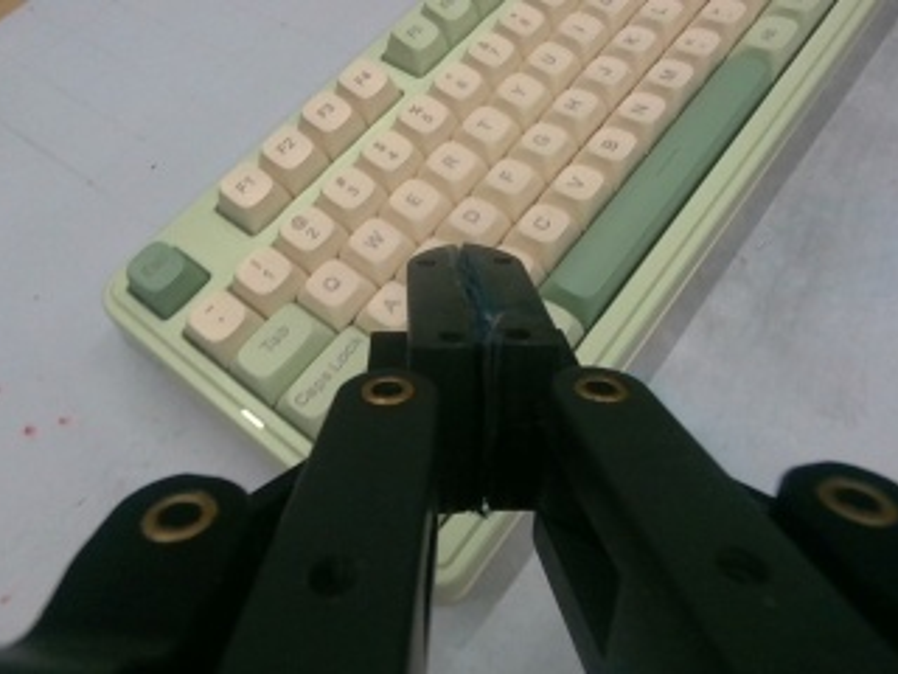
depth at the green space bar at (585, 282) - 6.7 in
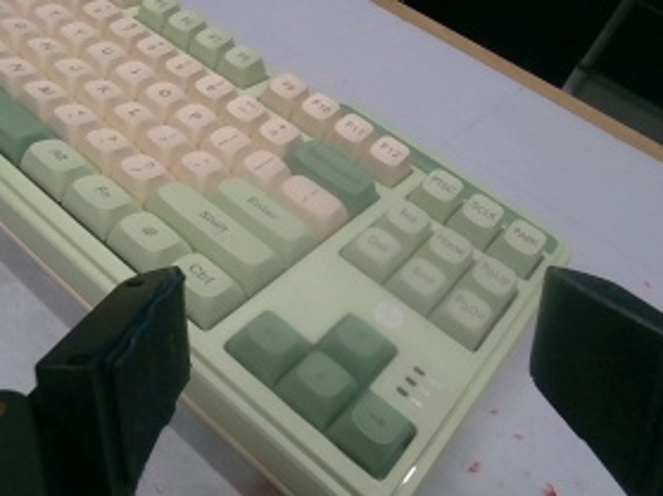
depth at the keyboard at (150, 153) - 7.6 in
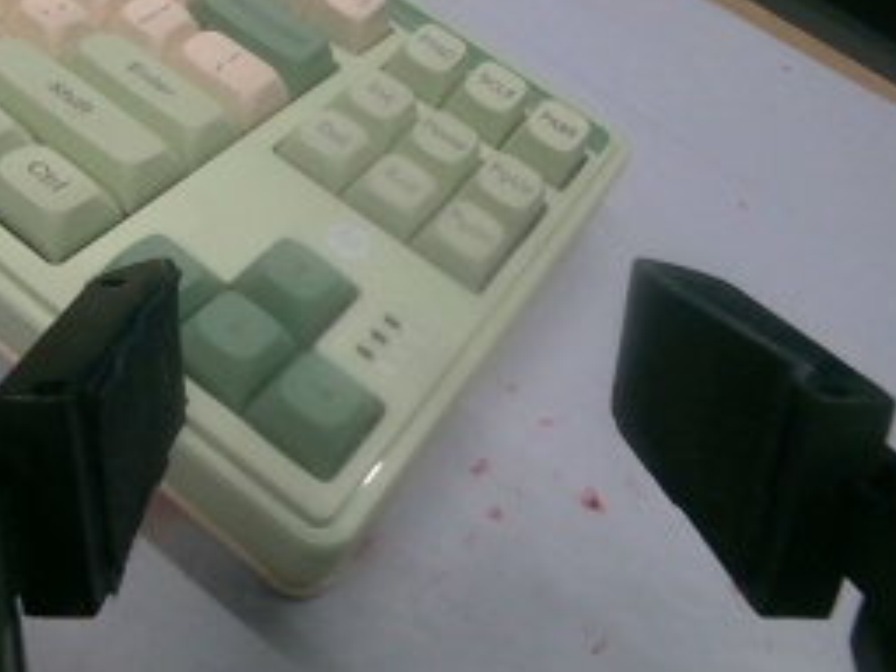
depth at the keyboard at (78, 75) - 6.7 in
